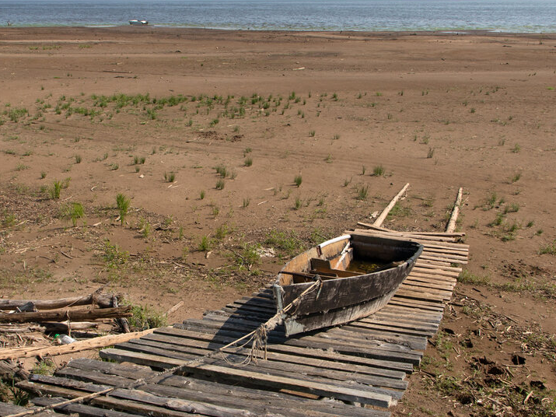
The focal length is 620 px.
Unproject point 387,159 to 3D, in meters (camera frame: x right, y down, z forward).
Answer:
(2.77, -1.24, 15.86)

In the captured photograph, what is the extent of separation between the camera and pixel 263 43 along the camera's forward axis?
4776 centimetres

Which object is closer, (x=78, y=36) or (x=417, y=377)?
(x=417, y=377)

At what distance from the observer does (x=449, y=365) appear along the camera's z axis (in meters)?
7.16

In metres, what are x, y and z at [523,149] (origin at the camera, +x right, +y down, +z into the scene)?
(6.49, -1.54, 16.60)

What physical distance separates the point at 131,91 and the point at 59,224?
14.1 m

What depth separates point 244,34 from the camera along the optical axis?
57830 millimetres

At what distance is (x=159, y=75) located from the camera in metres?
28.6

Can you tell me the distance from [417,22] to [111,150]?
7245 cm

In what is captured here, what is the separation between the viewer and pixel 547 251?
34.4 ft

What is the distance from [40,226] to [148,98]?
12041mm

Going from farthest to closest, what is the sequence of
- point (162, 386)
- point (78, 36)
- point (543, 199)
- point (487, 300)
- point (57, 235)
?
point (78, 36)
point (543, 199)
point (57, 235)
point (487, 300)
point (162, 386)

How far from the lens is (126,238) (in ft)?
35.2

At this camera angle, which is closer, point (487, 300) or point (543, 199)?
point (487, 300)

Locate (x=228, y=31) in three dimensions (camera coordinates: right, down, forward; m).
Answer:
(-5.00, -17.69, 63.31)

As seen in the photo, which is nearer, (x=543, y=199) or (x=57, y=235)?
(x=57, y=235)

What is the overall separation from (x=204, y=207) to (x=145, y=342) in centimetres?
624

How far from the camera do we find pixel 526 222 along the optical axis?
11842 mm

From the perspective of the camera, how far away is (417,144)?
56.5 feet

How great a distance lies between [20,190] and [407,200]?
8.05 metres

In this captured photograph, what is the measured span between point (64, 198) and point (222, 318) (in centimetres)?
683

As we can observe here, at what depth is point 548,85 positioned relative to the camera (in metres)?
25.9

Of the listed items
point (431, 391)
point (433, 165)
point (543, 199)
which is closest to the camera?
point (431, 391)
